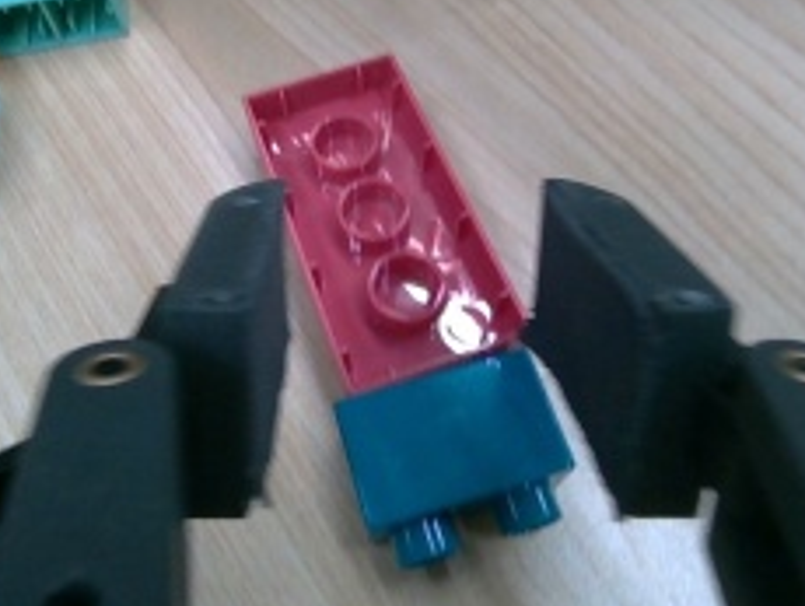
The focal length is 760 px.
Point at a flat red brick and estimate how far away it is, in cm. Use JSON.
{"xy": [383, 211], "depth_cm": 14.0}
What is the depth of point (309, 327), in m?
0.14
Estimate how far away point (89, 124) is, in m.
0.17
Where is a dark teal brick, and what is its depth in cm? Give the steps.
Pixel: (453, 443)
Edge pixels: (358, 489), (558, 426)
Size in pixels = sqrt((558 - 358)^2 + (489 - 426)^2) = 210 px
Actual size: about 3.0 cm
Depth = focal length * actual size / size in pixels = 760 * 3.0 / 210 = 10.9 cm
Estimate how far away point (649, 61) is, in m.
0.17
